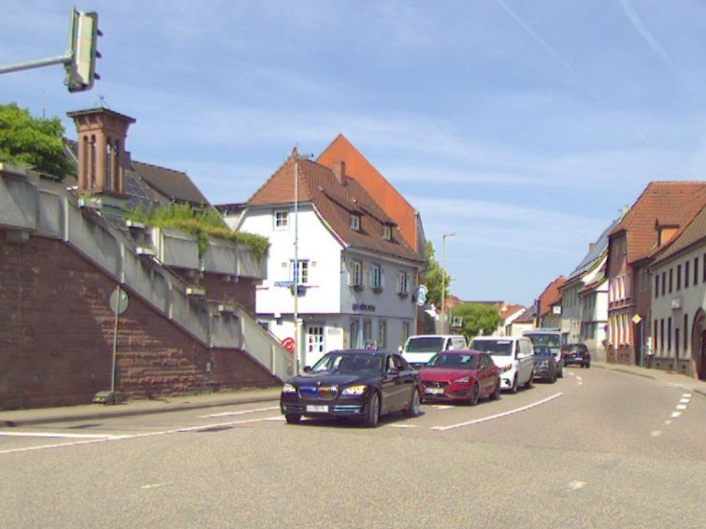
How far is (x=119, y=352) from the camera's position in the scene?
24814 mm

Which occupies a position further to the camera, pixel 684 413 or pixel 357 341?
pixel 357 341

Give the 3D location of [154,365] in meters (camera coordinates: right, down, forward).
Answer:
(-5.77, 2.82, 26.20)

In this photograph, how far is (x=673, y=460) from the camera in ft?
43.6

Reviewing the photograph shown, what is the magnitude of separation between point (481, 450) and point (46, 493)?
7.00m

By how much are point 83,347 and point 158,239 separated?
7838mm

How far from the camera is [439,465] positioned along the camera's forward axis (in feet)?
37.6

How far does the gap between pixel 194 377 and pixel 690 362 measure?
92.7 ft

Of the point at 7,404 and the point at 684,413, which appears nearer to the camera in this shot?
the point at 7,404

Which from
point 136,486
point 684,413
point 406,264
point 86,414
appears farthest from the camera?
point 406,264

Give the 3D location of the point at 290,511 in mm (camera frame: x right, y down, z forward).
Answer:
(-557, 2105, 7993)

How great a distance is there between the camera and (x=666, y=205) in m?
69.2

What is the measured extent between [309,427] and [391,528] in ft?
28.2

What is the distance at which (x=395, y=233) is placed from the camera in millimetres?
51828

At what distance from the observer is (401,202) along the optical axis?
60.6m

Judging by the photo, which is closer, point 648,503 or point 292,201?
point 648,503

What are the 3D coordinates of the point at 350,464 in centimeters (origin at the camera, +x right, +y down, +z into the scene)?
(-4, 236, 1117)

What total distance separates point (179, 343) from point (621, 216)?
1975 inches

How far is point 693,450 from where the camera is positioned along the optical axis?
14.7 meters

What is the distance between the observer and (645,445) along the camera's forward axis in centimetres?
1508

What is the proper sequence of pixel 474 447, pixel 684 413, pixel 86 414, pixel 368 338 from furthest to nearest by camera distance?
pixel 368 338 > pixel 684 413 > pixel 86 414 > pixel 474 447

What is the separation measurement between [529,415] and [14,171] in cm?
1253

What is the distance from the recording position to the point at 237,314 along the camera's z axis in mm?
30407
